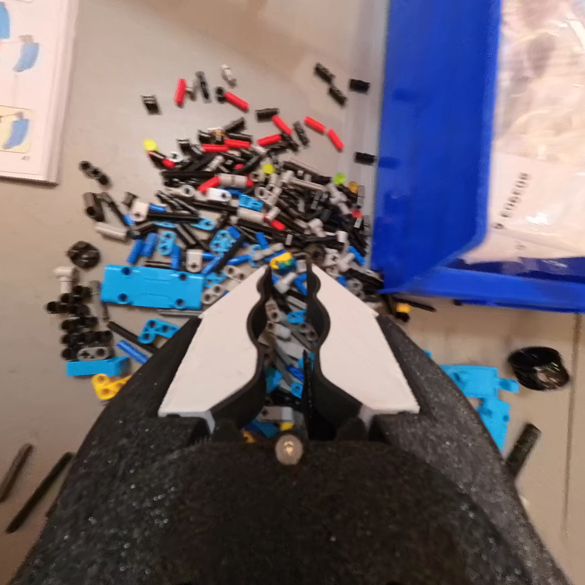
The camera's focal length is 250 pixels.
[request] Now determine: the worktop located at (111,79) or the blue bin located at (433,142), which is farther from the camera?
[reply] the worktop
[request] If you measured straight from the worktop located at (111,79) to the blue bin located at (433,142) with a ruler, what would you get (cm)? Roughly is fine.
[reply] 20 cm
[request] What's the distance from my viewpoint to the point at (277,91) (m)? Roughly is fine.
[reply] 0.18 m
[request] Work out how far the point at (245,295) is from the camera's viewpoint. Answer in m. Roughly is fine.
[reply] 0.11 m
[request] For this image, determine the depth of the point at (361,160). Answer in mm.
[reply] 186 mm
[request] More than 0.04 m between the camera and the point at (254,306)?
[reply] yes
